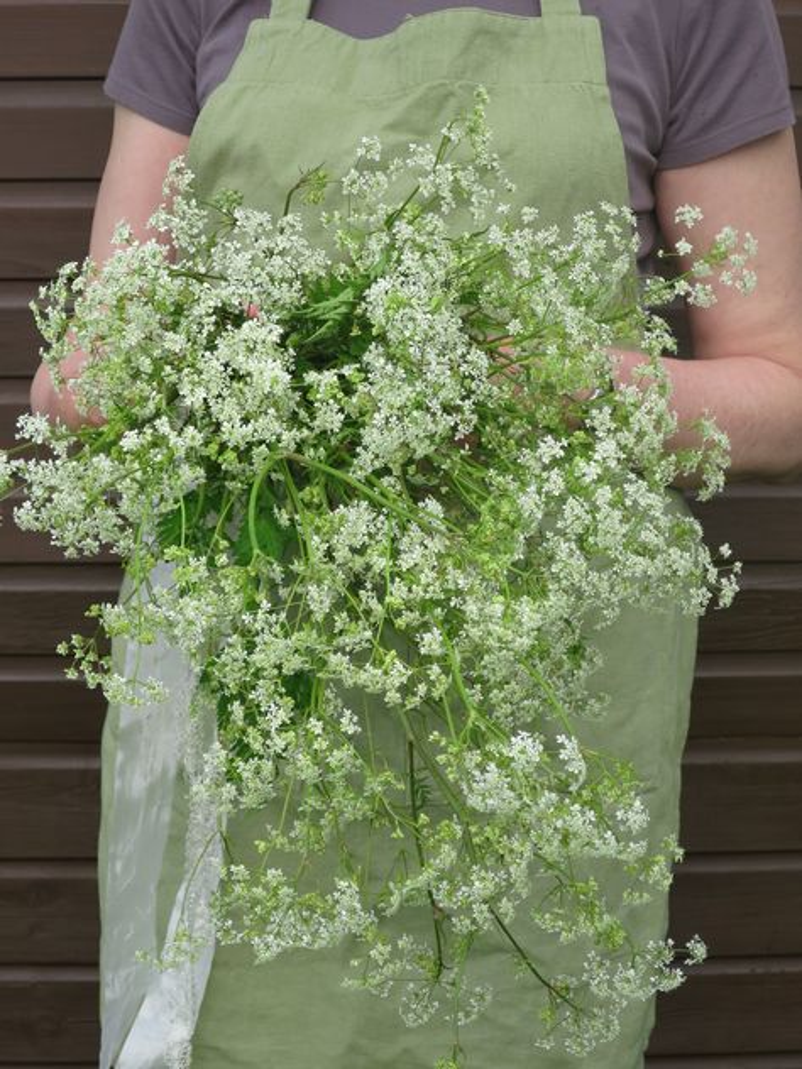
Could you tell me whether the white lace ribbon would fit into a gap 0.037 m wide? Return JSON.
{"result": false}

